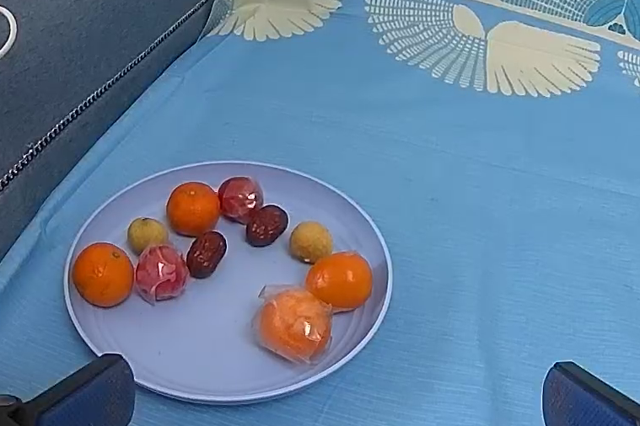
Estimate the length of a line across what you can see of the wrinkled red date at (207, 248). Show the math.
Physical size ≈ 3.3 cm
Endpoints: (190, 275), (219, 232)
Apparent size = √((219 - 190)² + (275 - 232)²) = 52 px
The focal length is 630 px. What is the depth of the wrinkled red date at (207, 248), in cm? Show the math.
Depth = focal length · physical size / apparent size = 630 · 3.3 / 52 = 40.0 cm
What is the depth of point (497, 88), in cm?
61.5
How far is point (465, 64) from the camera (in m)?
0.643
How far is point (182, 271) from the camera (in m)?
0.374
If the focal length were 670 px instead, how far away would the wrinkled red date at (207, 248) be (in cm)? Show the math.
Depth = focal length · physical size / apparent size = 670 · 3.3 / 52 = 42.5 cm
